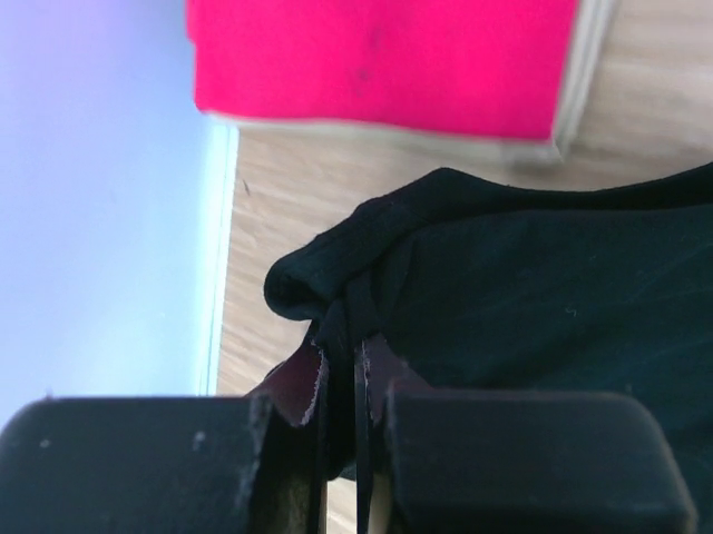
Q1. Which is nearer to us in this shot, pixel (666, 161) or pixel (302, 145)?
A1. pixel (666, 161)

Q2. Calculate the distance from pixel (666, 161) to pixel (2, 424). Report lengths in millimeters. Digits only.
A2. 431

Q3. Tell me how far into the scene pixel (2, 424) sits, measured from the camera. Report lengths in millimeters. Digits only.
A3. 298

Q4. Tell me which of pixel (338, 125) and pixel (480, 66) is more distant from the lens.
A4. pixel (338, 125)

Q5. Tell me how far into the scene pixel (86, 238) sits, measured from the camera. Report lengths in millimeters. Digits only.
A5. 310

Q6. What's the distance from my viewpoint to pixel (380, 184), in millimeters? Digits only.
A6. 276

